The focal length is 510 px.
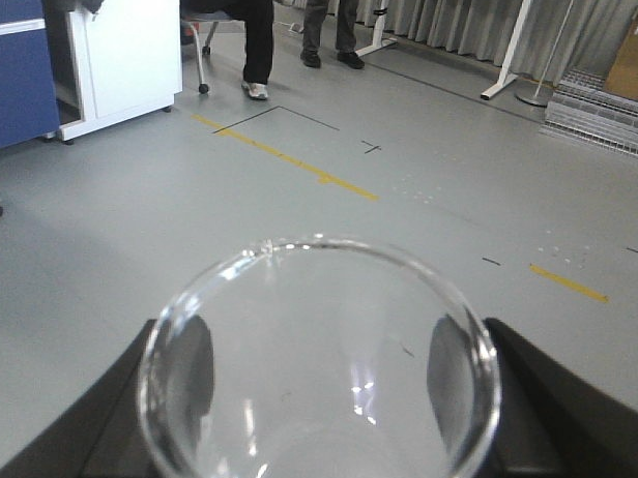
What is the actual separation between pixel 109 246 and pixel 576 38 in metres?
3.502

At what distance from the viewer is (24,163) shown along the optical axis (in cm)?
212.2

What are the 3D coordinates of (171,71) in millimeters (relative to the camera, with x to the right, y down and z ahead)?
(-740, -841, 2554)

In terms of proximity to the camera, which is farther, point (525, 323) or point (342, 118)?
point (342, 118)

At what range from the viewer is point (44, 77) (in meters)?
2.027

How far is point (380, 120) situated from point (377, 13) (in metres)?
1.417

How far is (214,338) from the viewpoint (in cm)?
13.4

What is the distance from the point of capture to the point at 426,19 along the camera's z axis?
4171 millimetres

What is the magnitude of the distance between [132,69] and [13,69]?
53.9cm

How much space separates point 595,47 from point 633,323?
2742 mm

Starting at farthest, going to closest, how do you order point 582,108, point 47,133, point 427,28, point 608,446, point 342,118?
point 427,28, point 582,108, point 342,118, point 47,133, point 608,446

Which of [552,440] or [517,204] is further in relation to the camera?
[517,204]

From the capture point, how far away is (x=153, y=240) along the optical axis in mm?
1828

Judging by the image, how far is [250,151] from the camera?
2455mm

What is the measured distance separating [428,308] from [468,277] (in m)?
1.849

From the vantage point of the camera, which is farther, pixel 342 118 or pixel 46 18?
pixel 342 118

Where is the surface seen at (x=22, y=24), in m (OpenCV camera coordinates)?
(-1.088, -0.790, 1.870)

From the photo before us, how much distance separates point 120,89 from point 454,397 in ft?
8.340

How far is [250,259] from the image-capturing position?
0.152 meters

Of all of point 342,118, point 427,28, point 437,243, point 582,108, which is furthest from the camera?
point 427,28

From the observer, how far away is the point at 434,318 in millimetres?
121

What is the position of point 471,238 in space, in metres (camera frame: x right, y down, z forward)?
(0.624, -0.003, 2.095)

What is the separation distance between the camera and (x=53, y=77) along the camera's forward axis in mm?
2282
